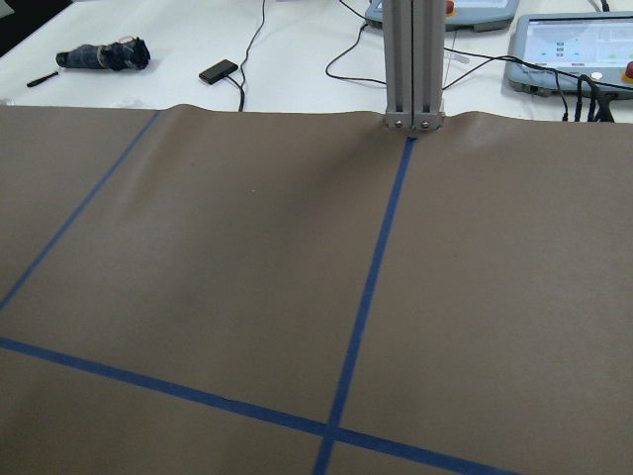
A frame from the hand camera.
which nearer point 172,21 vs point 349,382: point 349,382
farthest of point 130,177 and point 226,107: point 226,107
point 236,237 depth from viewpoint: 20.1 inches
distant one of point 69,457, point 625,189: point 625,189
Distance (point 236,237, point 130,177): 8.3 inches
